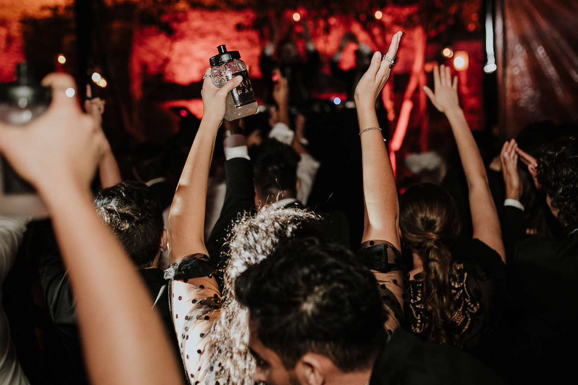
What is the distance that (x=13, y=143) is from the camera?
2.13 ft

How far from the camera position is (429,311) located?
63.2 inches

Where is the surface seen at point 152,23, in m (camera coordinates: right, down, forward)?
(-1.64, -2.04, 5.49)

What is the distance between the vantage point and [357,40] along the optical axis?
4.60 m

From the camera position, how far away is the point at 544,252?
1.57 metres

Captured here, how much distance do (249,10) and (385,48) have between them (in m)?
1.71

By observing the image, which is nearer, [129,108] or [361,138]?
[361,138]

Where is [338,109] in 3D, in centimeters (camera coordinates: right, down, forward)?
(44, -73, 391)

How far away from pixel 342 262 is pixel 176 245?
2.00ft

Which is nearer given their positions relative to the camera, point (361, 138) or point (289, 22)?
point (361, 138)

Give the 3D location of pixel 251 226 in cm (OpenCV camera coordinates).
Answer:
(-9, 8, 111)

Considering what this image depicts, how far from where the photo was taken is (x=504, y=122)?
16.3 feet

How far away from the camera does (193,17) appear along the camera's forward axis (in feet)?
18.2

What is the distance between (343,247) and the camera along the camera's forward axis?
921 mm

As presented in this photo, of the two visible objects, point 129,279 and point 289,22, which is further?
point 289,22

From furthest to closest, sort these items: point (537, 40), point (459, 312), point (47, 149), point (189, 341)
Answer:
point (537, 40)
point (459, 312)
point (189, 341)
point (47, 149)

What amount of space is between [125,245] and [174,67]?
4445 millimetres

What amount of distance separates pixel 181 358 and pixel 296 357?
0.50m

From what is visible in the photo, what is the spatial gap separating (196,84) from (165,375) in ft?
16.6

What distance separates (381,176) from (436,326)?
0.66 m

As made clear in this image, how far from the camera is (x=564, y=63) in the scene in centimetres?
516

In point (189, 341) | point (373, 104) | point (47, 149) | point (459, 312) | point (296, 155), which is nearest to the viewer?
point (47, 149)

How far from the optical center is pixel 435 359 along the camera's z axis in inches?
35.2
